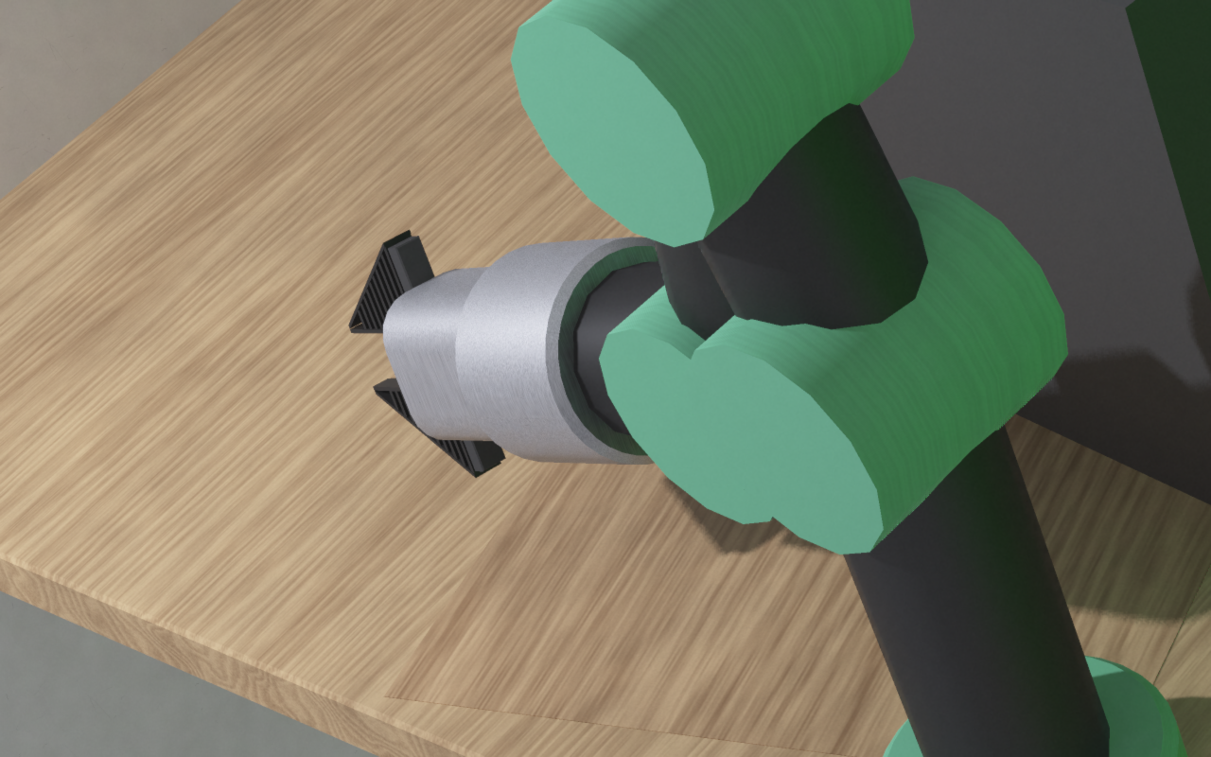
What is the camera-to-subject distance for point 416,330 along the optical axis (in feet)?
3.720

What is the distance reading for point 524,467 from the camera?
1302 mm

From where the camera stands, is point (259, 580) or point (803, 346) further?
point (259, 580)

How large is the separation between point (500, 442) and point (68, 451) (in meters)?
0.375

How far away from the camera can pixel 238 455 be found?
1.376m

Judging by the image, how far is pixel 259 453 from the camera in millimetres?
1372

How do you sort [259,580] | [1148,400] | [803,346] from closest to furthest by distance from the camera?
[803,346], [1148,400], [259,580]

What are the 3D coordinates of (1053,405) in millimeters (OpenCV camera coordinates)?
(163, 10, 1195)

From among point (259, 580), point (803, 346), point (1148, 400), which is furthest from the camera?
point (259, 580)

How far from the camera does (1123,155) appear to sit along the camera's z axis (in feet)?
3.452

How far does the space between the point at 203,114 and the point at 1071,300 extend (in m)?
0.609

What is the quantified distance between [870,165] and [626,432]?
192 mm

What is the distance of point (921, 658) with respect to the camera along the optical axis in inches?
38.44

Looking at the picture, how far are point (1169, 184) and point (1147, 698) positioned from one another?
0.533 feet

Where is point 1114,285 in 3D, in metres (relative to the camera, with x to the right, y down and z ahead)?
(0.171, -0.031, 1.108)

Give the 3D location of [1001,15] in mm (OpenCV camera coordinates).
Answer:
(127, -117, 1059)

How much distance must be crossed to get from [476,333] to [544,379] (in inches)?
1.66

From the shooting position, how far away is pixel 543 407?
1.063 m

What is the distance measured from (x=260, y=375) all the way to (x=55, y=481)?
0.098 m

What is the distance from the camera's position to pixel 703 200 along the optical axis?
86.7 cm

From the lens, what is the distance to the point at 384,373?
138.7cm

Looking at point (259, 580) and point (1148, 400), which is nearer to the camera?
point (1148, 400)

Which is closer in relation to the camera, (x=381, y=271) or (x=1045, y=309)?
(x=1045, y=309)
